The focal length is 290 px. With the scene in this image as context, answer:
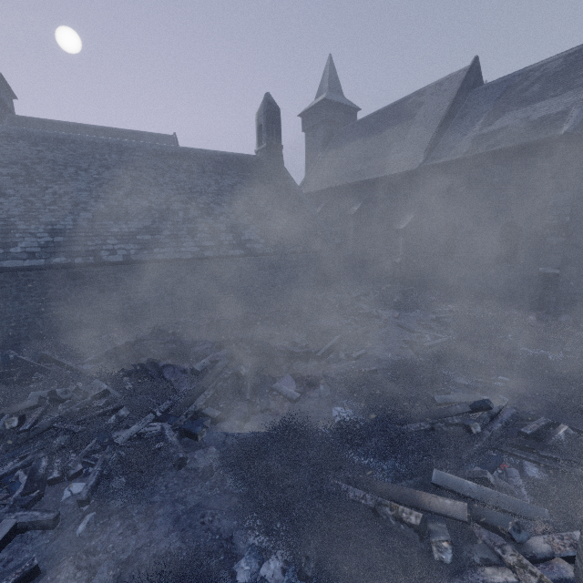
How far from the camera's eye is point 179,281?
13.0m

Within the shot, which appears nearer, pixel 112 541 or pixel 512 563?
pixel 512 563

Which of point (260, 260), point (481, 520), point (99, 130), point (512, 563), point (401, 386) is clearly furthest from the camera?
point (99, 130)

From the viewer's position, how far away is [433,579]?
2.93m

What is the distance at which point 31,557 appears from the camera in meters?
3.60

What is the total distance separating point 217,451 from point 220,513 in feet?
3.61

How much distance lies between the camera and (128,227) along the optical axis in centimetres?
1276

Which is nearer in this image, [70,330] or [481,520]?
[481,520]

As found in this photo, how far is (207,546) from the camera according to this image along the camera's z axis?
11.8ft

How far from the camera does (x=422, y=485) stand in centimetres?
425

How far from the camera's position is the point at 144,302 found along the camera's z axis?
12430 mm

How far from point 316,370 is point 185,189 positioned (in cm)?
1251

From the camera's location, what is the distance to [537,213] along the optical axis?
40.3 feet

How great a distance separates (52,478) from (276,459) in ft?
11.6

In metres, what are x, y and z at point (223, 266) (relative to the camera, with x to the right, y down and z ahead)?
(-3.24, -1.20, 13.91)

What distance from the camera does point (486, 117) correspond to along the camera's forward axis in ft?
48.7

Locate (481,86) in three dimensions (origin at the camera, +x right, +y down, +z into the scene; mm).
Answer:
(10903, -11793, 16734)

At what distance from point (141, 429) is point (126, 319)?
7814mm

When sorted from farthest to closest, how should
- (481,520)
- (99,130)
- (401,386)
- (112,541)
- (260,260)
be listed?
(99,130) → (260,260) → (401,386) → (112,541) → (481,520)

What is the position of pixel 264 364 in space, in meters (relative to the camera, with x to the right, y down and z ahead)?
(-0.72, 1.97, 7.84)

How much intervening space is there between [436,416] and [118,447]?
5.88 metres

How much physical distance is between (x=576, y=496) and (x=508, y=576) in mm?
2035

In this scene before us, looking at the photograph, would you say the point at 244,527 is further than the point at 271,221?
No
